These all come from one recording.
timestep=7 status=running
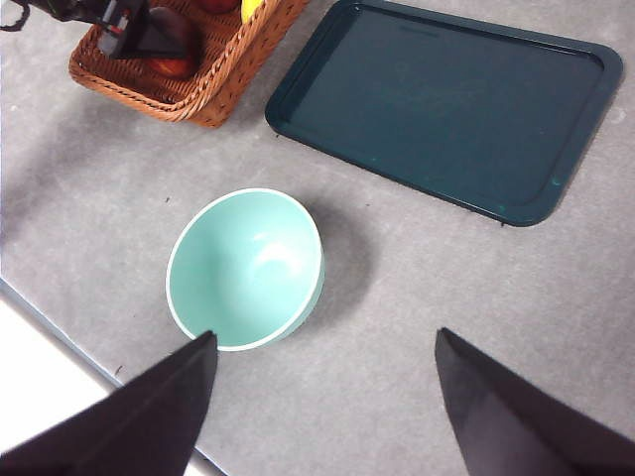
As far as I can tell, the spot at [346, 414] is 311 mm from the camera.
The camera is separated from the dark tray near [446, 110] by 371 mm.
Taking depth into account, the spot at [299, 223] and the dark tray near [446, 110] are 156 mm apart.
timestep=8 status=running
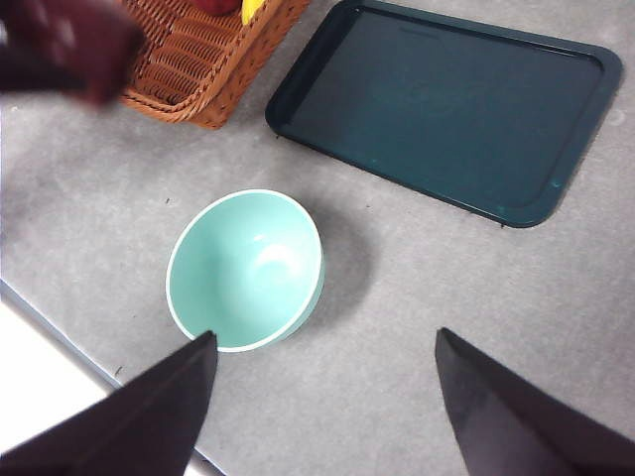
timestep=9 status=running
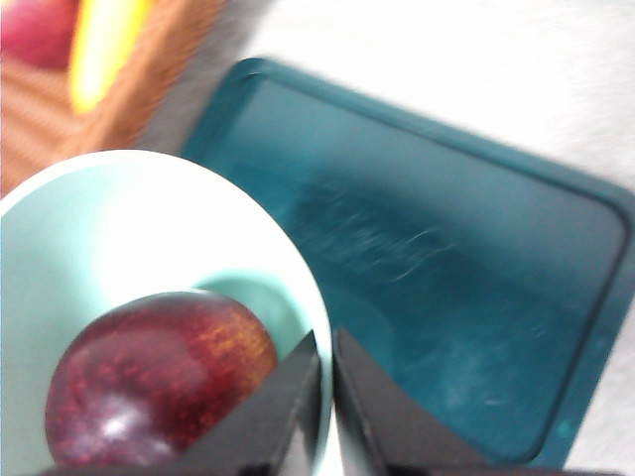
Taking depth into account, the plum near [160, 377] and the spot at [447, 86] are 231 mm apart.
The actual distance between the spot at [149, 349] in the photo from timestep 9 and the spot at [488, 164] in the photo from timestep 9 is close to 205 mm.
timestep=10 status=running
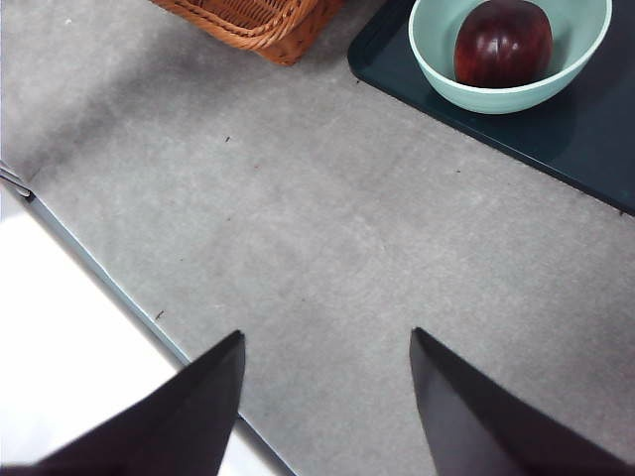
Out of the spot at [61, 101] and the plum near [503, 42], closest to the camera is the plum near [503, 42].
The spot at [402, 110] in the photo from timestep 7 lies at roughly 385 mm from the camera.
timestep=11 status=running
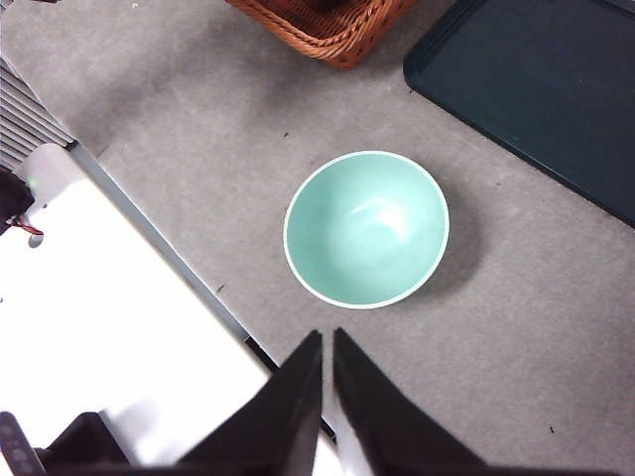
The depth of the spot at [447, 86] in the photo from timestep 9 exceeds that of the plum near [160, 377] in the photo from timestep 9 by 157 mm.
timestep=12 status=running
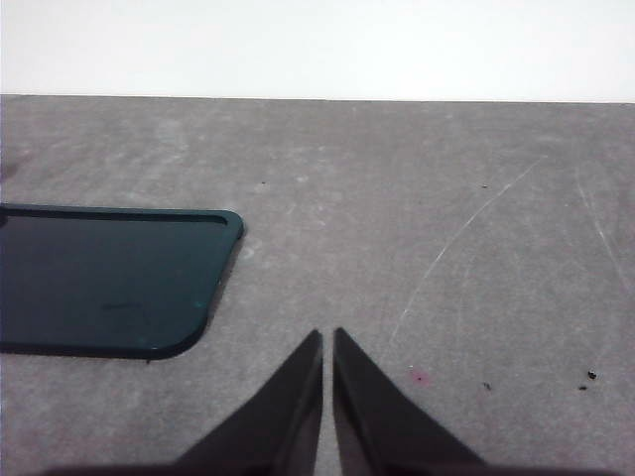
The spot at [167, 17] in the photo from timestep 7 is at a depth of 435 mm.
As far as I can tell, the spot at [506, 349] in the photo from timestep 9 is 229 mm from the camera.
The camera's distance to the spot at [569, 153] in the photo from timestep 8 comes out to 326 mm.
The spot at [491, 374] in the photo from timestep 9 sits 228 mm from the camera.
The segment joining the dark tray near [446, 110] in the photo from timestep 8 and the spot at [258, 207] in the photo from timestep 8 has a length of 175 mm.
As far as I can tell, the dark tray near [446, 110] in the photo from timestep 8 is 372 mm from the camera.
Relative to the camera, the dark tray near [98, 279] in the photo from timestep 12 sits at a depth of 324 mm.
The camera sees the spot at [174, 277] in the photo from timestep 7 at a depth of 352 mm.
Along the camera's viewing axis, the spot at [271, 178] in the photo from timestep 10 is 363 mm out.
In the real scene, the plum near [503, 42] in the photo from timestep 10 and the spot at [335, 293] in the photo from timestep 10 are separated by 193 mm, point to point.
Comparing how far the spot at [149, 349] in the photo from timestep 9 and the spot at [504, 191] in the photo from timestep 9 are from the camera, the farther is the spot at [504, 191] in the photo from timestep 9.
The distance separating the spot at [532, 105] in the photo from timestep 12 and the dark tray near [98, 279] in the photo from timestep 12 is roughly 617 mm.
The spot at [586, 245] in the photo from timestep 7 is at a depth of 305 mm.
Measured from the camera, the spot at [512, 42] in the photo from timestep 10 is 274 mm away.
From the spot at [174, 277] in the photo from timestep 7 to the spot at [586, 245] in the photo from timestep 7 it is 301 mm.
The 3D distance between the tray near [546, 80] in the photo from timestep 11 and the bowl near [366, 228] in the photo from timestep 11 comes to 192 mm.
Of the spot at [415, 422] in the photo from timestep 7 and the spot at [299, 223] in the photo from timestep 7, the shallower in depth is the spot at [415, 422] in the photo from timestep 7.
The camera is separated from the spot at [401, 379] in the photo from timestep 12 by 254 mm.
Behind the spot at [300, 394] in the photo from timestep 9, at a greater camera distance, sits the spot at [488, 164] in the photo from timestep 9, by 165 mm.
